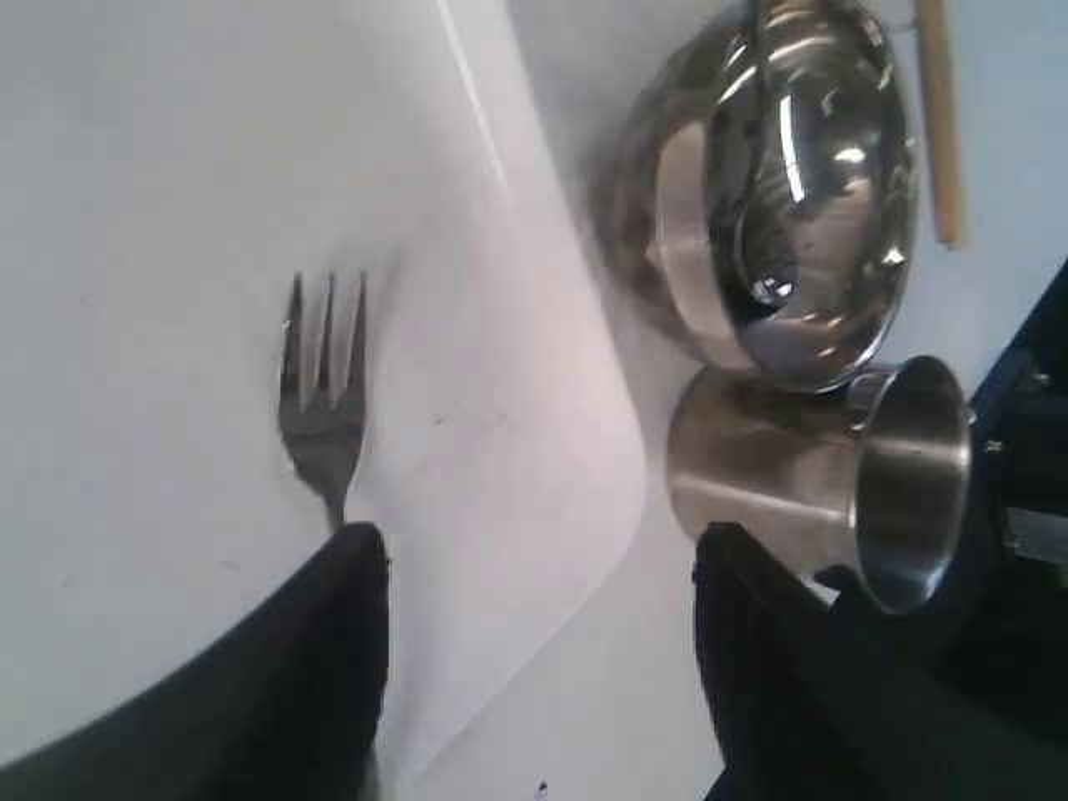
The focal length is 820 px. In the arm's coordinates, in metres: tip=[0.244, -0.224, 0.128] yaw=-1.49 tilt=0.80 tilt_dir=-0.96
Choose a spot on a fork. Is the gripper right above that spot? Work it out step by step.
Fork: at (326, 403)
Where the gripper would land: (264, 503)
Error right in the picture ≈ 0.014 m
Error up in the picture ≈ 0.023 m
Picture right, in the arm's axes = (cos(yaw), sin(yaw)) = (cos(-1.49), sin(-1.49)) = (0.081, -0.997)
Picture up, in the arm's axes = (-sin(yaw), cos(yaw)) = (0.997, 0.081)
Move = error right × picture right + error up × picture up = 0.014 × (0.081, -0.997) + 0.023 × (0.997, 0.081) = (0.024, -0.012) m
Target = tip + move = (0.244, -0.224) + (0.024, -0.012) = (0.268, -0.236) m
Length of the move = √(0.024² + (-0.012)²) = 0.027 m
Lined up (within 0.02 m)? 0.027 ≥ 0.02, so no
